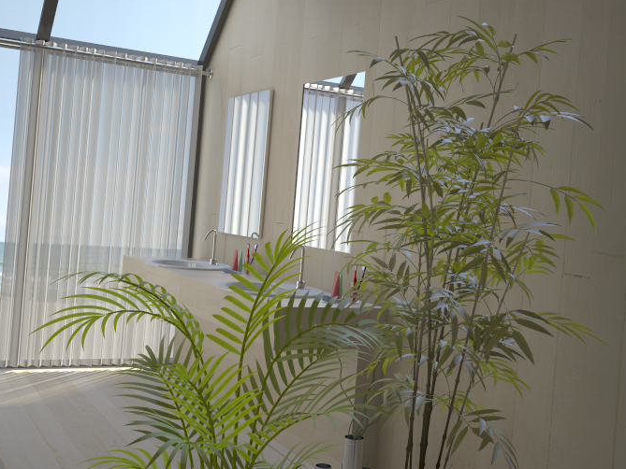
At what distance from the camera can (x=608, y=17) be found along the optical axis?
255 cm

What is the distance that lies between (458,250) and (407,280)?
0.20m

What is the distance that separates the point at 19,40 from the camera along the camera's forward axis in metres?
5.26

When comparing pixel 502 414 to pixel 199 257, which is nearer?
pixel 502 414

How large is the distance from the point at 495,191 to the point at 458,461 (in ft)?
3.33

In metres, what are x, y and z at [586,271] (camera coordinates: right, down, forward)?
(0.86, 0.12, 2.59)

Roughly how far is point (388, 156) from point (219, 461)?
6.35ft

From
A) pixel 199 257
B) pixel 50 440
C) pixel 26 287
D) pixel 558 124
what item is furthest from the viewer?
pixel 199 257

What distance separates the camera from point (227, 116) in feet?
17.6

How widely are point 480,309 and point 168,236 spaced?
10.3ft

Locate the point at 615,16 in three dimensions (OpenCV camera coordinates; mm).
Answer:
(939, -679, 2530)

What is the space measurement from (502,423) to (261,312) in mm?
1271

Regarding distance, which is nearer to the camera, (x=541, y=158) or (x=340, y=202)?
(x=541, y=158)

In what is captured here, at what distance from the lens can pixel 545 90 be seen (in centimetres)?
279

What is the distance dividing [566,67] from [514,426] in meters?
1.23

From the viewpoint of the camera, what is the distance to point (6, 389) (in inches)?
191

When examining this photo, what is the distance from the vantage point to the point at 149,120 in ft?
18.3

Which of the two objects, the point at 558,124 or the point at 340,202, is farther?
the point at 340,202

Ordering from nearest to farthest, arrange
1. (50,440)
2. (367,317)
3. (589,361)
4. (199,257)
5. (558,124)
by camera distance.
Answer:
(589,361), (558,124), (367,317), (50,440), (199,257)

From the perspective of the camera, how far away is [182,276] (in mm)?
4391

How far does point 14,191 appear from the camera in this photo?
5225 millimetres

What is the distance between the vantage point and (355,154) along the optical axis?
3.92 meters

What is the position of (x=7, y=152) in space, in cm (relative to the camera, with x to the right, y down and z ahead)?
(-544, -146, 1483)
